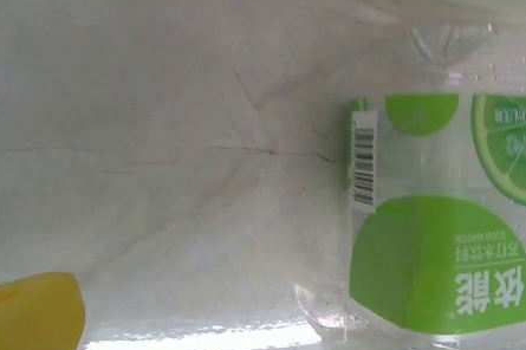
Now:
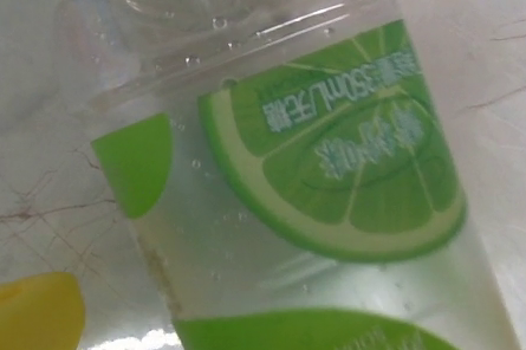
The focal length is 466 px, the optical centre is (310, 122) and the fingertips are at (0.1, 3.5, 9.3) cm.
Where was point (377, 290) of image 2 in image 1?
[509, 213]
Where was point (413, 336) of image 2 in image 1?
[515, 243]
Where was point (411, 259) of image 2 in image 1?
[524, 205]
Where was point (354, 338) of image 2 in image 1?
[494, 231]
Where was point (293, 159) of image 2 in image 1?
[498, 137]
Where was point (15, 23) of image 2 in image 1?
[294, 33]
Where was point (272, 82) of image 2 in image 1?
[500, 101]
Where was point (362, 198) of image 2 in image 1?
[515, 167]
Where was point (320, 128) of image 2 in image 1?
[511, 129]
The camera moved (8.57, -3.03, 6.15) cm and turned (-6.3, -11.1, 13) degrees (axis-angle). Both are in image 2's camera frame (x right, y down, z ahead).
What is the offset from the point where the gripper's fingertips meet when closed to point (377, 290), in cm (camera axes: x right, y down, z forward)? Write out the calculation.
Match in image 1: (509, 213)
Lens distortion: small
With the camera's turn undone = (509, 213) rotated by (6.3, 11.1, -13) degrees = (635, 106)
Shift in x = 635 - 377 = 258 px
Pixels from centre = 635 - 310 = 325 px
Depth = (focal length * move right - pixels from centre * move ahead) / shift = (466 * 8.57 - 325 * 6.15) / 258 = (3993.62 - 1998.75) / 258 = 1994.87 / 258 = 7.7 cm
Right of the camera = (x - centre x) * depth / focal length = (377 - 310) * 7.7 / 466 = 1.1 cm
Down from the camera = (y - centre y) * depth / focal length = (290 - 122) * 7.7 / 466 = 2.8 cm
From the fingertips = (right, down, depth) - fingertips = (1.1, 2.8, 7.7) - (0.1, 3.5, 9.3) = (1.0, -0.7, -1.6) cm
Between the fingers? maybe
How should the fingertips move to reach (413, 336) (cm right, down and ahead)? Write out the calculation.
Match in image 1: (515, 243)
Lens distortion: small
With the camera's turn undone = (515, 243) rotated by (6.3, 11.1, -13) degrees = (648, 136)
Shift in x = 648 - 413 = 235 px
Pixels from centre = 648 - 310 = 338 px
Depth = (focal length * move right - pixels from centre * move ahead) / shift = (466 * 8.57 - 338 * 6.15) / 235 = (3993.62 - 2078.7) / 235 = 1914.92 / 235 = 8.1 cm
Right of the camera = (x - centre x) * depth / focal length = (413 - 310) * 8.1 / 466 = 1.8 cm
Down from the camera = (y - centre y) * depth / focal length = (336 - 122) * 8.1 / 466 = 3.7 cm
From the fingertips = (right, down, depth) - fingertips = (1.8, 3.7, 8.1) - (0.1, 3.5, 9.3) = (1.7, 0.2, -1.2) cm
Between the fingers? yes
